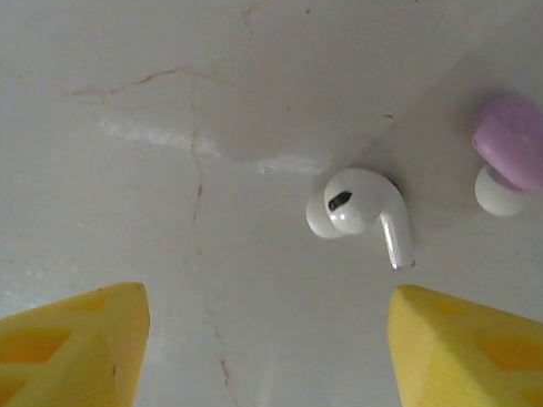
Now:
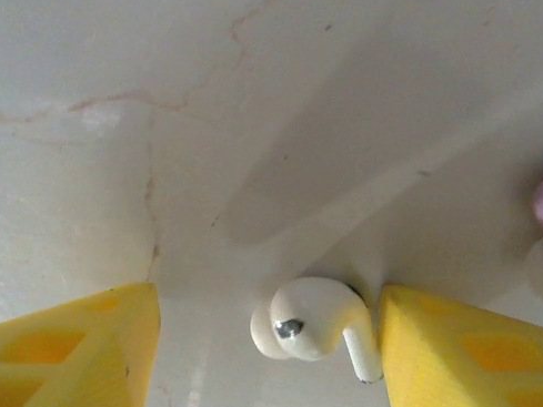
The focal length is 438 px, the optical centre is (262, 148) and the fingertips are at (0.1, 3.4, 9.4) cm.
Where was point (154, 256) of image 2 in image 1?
[199, 194]
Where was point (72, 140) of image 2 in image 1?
[141, 104]
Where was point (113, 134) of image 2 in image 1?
[168, 99]
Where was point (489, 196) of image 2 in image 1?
[439, 131]
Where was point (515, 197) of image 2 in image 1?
[459, 130]
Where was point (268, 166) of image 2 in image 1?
[276, 116]
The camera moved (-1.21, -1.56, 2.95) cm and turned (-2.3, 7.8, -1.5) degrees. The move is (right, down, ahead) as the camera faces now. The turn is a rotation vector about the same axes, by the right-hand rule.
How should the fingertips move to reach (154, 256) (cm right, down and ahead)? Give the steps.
In image 1: (199, 194)
Lens distortion: small
With the camera's turn undone = (199, 194) rotated by (2.3, -7.8, 1.5) degrees = (136, 175)
Parallax in y = 175 − 256 = -81 px
Pixels from centre = 175 − 148 = 27 px
Depth = (focal length × move down − pixels from centre × move ahead) ÷ parallax = (438 × (-1.56) − 27 × 2.95) ÷ (-81) = (-683.28 − 79.65) ÷ (-81) = -762.93 ÷ (-81) = 9.4 cm
Right of the camera = (x − centre x) × depth ÷ focal length = (154 − 262) × 9.4 ÷ 438 = -2.3 cm
Down from the camera = (y − centre y) × depth ÷ focal length = (256 − 148) × 9.4 ÷ 438 = 2.3 cm
From the fingertips = (right, down, depth) − fingertips = (-2.3, 2.3, 9.4) − (0.1, 3.4, 9.4) = (-2.4, -1.1, 0.0) cm
Would the fingertips close on that exact spot? maybe
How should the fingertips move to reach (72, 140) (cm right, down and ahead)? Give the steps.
In image 1: (141, 104)
Lens distortion: small
With the camera's turn undone = (141, 104) rotated by (2.3, -7.8, 1.5) degrees = (75, 79)
Parallax in y = 79 − 140 = -61 px
Pixels from centre = 79 − 148 = -69 px
Depth = (focal length × move down − pixels from centre × move ahead) ÷ parallax = (438 × (-1.56) − (-69) × 2.95) ÷ (-61) = (-683.28 − (-203.55)) ÷ (-61) = -479.73 ÷ (-61) = 7.9 cm
Right of the camera = (x − centre x) × depth ÷ focal length = (72 − 262) × 7.9 ÷ 438 = -3.4 cm
Down from the camera = (y − centre y) × depth ÷ focal length = (140 − 148) × 7.9 ÷ 438 = -0.1 cm
From the fingertips = (right, down, depth) − fingertips = (-3.4, -0.1, 7.9) − (0.1, 3.4, 9.4) = (-3.5, -3.5, -1.5) cm
Would the fingertips close on that exact spot? no
